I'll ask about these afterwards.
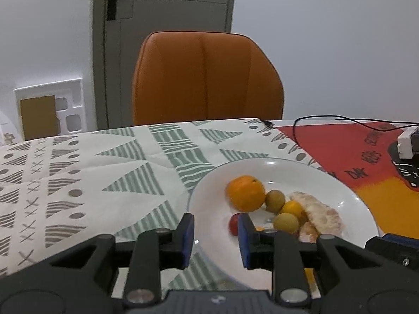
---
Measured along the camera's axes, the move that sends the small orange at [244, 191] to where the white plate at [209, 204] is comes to 3.9 centimeters to the left, 1.3 centimeters down and 0.9 centimeters back.
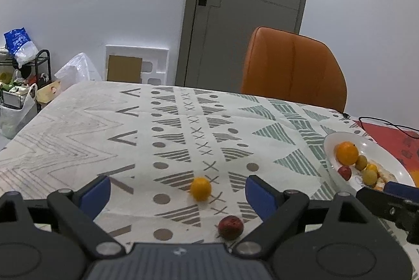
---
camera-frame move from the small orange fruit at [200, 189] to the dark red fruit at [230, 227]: 2.5 centimeters to the right, 2.7 centimeters down and 4.5 centimeters back
